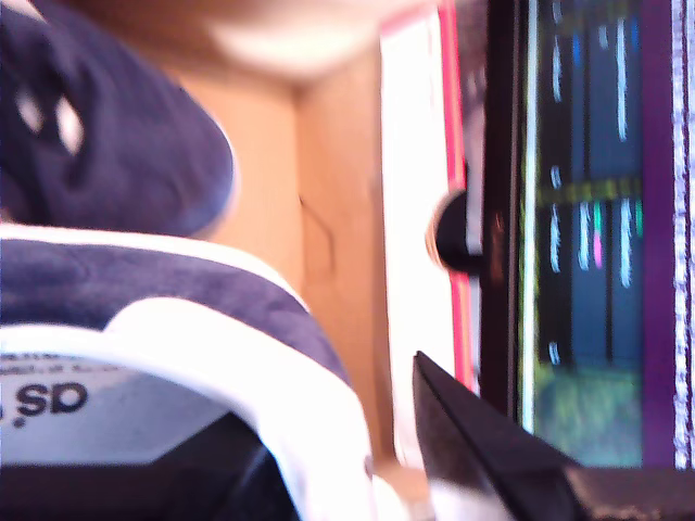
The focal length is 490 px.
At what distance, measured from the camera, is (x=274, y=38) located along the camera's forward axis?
0.242 metres

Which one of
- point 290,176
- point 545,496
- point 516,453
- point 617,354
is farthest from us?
point 290,176

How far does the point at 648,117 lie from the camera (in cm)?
20.7

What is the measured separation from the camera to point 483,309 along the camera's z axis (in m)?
0.235

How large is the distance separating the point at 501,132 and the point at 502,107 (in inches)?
0.50

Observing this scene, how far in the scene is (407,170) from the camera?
0.226 meters

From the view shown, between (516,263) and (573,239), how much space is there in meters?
0.027

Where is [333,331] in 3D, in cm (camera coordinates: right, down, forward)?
(-1.1, 3.9, 27.0)

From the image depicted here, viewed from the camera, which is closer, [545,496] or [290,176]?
[545,496]

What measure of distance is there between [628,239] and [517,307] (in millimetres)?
55

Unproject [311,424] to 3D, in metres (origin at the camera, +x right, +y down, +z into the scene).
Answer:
(-0.007, 0.025, 0.076)

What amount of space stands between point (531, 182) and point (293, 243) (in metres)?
0.131

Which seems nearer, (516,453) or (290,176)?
(516,453)

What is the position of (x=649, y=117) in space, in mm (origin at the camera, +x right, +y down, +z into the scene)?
(123, -60, 207)

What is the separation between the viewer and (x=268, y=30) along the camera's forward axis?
237 mm

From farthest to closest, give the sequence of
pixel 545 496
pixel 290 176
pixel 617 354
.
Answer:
1. pixel 290 176
2. pixel 617 354
3. pixel 545 496

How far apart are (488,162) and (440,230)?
5.1cm

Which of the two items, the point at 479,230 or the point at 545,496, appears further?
the point at 479,230

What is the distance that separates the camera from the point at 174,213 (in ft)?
0.622

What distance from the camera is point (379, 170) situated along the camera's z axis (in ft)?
0.788

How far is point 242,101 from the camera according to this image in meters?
0.263

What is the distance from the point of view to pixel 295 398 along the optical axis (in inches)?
3.05

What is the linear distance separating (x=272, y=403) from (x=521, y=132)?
20.5 centimetres
